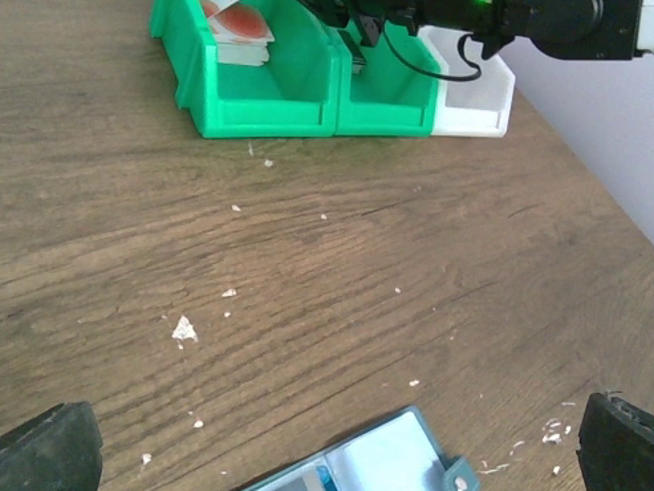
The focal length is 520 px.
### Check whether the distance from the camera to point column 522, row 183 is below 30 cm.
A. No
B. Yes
A

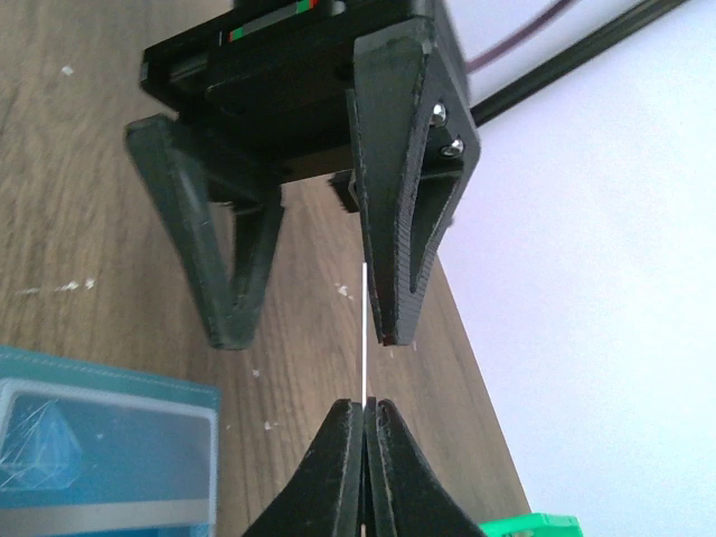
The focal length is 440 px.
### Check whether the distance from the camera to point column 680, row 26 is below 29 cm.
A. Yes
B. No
B

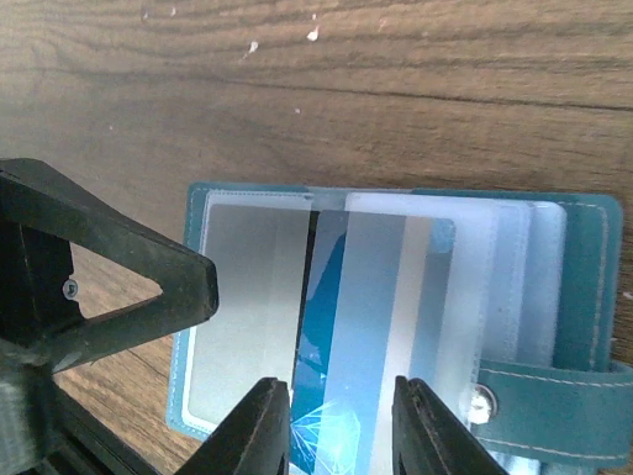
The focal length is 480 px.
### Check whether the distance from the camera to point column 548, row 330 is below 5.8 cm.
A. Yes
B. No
B

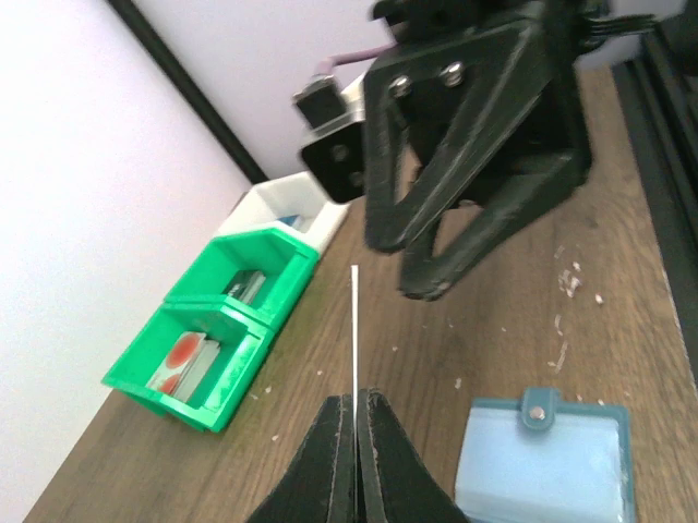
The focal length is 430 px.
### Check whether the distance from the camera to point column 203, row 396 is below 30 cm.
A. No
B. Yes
A

